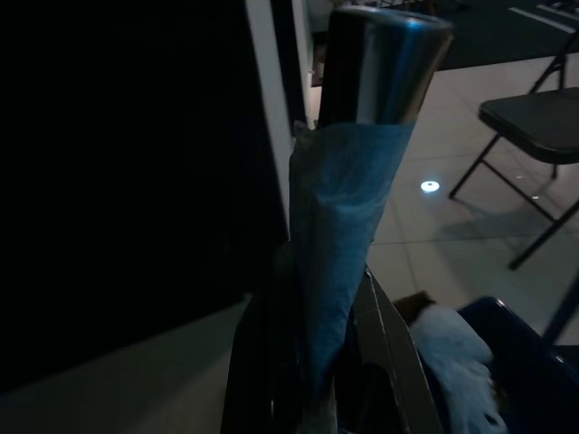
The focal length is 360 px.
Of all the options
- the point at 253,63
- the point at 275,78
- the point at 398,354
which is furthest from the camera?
the point at 275,78

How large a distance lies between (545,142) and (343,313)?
3.455 ft

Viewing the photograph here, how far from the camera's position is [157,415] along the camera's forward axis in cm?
86.5

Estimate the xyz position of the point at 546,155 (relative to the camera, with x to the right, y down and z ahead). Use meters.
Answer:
(0.637, -0.153, 0.869)

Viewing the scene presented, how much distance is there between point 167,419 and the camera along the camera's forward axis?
2.803 ft

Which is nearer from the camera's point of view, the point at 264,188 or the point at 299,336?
the point at 299,336

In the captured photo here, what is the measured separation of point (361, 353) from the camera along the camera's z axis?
0.209 ft

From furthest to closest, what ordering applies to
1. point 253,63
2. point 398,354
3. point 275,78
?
1. point 275,78
2. point 253,63
3. point 398,354

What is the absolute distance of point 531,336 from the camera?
1.888 feet

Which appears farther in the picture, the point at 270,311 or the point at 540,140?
the point at 540,140

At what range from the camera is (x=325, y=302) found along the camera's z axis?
2.49 inches

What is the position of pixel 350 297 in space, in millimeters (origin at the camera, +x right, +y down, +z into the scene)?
(11, 14, 64)

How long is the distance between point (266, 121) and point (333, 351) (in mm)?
785

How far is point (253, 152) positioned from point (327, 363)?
2.619ft

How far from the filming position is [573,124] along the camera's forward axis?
3.042 feet

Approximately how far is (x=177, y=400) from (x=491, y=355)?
0.720m

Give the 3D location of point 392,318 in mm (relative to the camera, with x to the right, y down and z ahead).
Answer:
(21, 21, 73)

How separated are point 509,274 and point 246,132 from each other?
2.699 feet

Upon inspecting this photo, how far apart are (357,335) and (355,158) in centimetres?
3.3

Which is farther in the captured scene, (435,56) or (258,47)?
(258,47)

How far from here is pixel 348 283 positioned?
6.2 cm

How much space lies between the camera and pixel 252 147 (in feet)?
2.745

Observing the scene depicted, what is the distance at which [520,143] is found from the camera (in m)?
0.928
